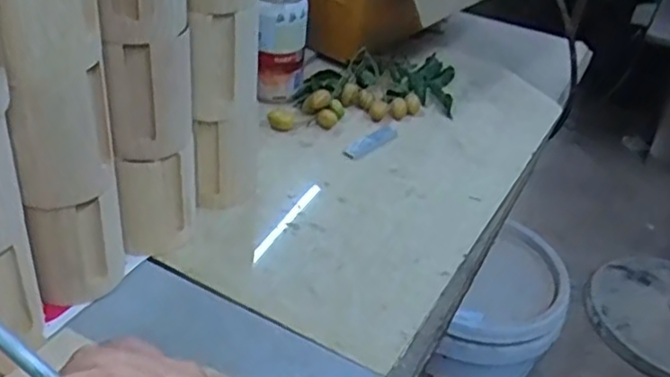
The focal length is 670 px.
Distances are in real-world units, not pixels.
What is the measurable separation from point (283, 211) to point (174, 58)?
0.668 feet

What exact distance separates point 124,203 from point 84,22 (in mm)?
170

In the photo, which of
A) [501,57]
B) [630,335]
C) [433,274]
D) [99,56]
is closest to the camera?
[99,56]

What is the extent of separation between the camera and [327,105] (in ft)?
2.552

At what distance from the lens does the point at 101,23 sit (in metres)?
0.460

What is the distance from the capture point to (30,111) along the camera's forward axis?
430 millimetres

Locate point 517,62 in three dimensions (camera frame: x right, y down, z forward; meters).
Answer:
(0.260, -0.179, 0.957)

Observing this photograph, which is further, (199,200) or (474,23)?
(474,23)

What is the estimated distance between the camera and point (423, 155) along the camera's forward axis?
0.748m

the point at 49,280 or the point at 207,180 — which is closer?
the point at 49,280

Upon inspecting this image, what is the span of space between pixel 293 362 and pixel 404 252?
0.549ft

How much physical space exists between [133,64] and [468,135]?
1.407 feet

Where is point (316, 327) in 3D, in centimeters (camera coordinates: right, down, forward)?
(-1.5, 11.1, 53.7)

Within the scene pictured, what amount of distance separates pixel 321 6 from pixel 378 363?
0.538 meters

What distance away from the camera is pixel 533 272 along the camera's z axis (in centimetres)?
111.5

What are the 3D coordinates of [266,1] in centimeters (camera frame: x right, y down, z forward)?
(-7.6, -20.8, 74.4)

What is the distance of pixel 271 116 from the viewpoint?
76.7 cm

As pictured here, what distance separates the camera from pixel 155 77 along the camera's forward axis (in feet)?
1.636

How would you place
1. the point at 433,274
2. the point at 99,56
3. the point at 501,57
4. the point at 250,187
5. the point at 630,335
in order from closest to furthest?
the point at 99,56 < the point at 433,274 < the point at 250,187 < the point at 501,57 < the point at 630,335

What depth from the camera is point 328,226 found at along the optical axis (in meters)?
0.640

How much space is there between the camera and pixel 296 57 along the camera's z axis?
2.596 ft

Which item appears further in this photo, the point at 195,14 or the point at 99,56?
the point at 195,14

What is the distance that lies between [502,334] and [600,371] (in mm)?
591
